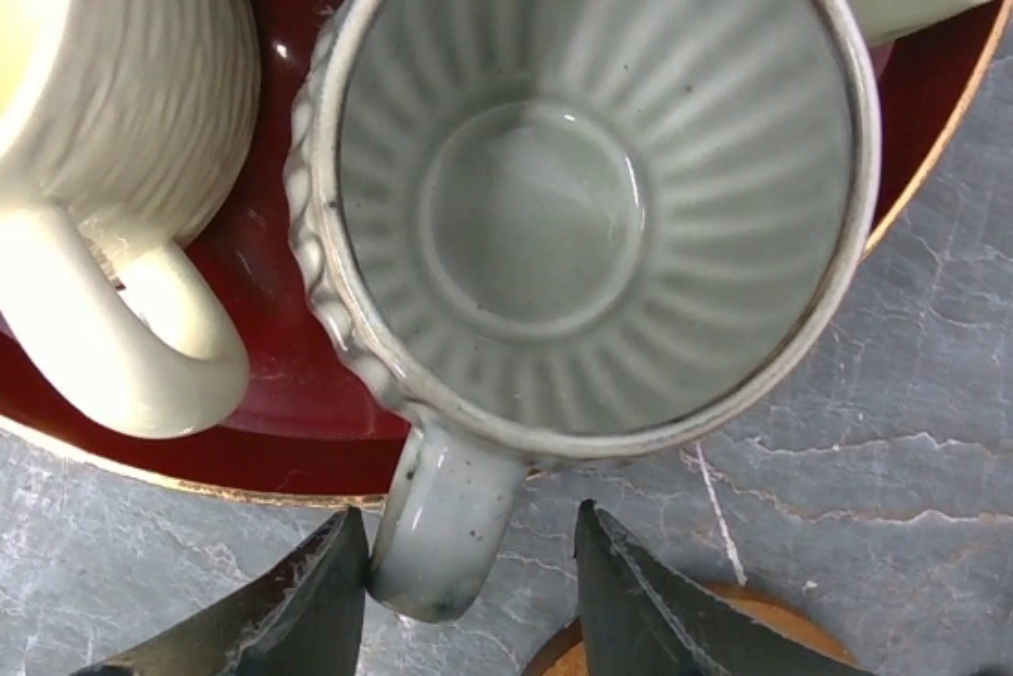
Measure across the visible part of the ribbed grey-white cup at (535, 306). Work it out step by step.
Real size ≈ 7.3 cm
Endpoints: (312, 306), (835, 306)
Size in the image = 835 - 312 = 523 px
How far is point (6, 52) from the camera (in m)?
0.172
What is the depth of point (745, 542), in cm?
21.6
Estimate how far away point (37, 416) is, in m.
0.175
